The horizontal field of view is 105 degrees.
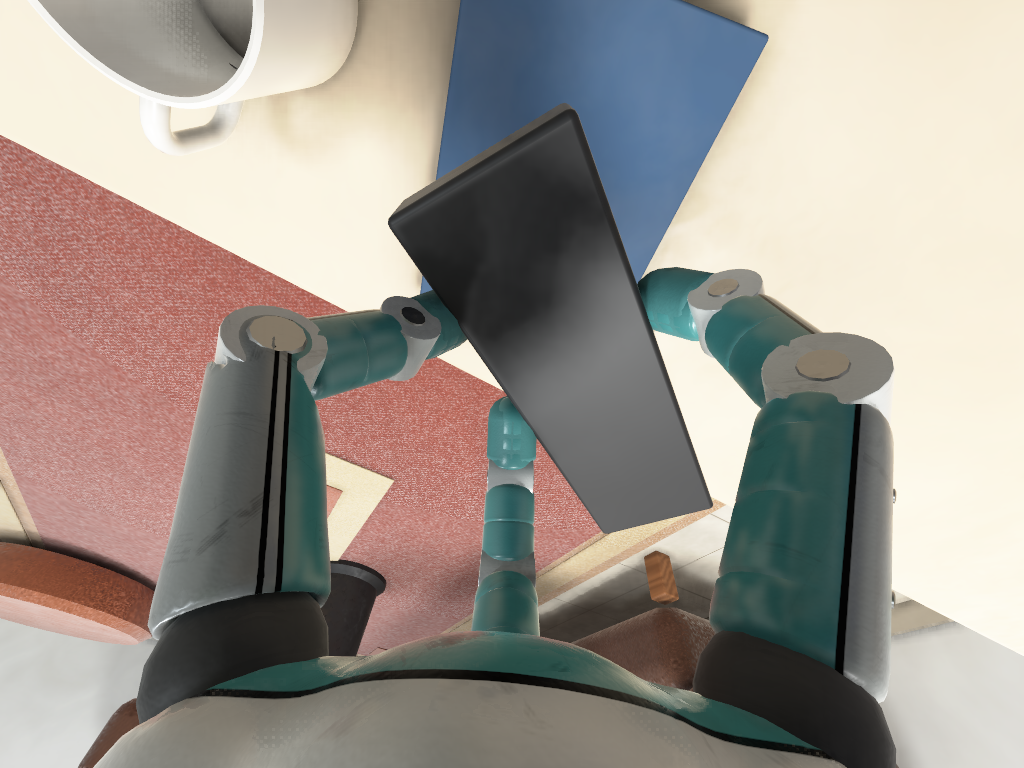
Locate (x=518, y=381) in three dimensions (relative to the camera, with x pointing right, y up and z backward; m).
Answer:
(0.002, 0.001, -0.126)

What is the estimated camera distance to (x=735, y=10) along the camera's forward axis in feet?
0.681

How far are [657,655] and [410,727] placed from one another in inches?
69.61

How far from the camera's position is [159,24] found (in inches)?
7.65

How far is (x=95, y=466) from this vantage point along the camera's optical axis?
1.547 meters

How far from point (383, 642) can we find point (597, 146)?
10.468 feet

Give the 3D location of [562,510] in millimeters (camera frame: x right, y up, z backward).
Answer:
(189, -474, -1477)

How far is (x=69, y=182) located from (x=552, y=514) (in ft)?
5.188

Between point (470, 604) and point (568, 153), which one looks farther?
point (470, 604)

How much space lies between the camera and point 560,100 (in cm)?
21.4

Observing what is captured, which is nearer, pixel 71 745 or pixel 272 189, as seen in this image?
pixel 272 189

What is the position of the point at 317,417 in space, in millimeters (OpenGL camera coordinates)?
(-34, -6, -70)

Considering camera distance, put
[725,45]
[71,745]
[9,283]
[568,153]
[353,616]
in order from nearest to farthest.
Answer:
[568,153], [725,45], [9,283], [353,616], [71,745]

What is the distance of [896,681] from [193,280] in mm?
2974

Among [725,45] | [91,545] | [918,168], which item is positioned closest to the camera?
[725,45]

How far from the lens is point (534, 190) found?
0.090 m

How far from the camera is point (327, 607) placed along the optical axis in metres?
1.761

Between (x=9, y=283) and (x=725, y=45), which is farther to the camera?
(x=9, y=283)

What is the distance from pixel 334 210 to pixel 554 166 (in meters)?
0.261

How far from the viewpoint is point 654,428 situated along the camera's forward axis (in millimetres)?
139

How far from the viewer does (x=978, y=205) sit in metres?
0.256

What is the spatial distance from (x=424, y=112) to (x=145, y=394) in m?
1.512

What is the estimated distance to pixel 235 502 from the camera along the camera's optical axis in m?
0.052
